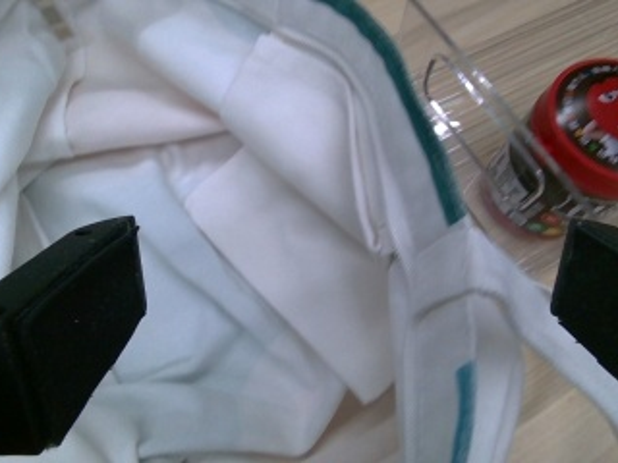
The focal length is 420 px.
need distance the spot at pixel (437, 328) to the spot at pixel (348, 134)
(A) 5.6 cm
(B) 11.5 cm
B
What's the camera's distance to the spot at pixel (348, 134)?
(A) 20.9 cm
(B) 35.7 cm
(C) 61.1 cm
A
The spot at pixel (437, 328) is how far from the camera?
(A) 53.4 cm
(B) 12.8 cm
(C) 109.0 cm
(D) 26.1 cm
B
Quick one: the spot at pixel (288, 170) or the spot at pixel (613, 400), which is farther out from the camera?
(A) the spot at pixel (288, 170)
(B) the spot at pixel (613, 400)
A
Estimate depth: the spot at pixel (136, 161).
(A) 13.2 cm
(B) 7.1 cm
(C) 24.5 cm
C
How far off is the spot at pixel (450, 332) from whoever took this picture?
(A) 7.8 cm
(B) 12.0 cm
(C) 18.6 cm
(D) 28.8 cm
B
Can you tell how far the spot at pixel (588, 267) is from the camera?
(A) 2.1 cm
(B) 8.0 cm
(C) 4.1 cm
B
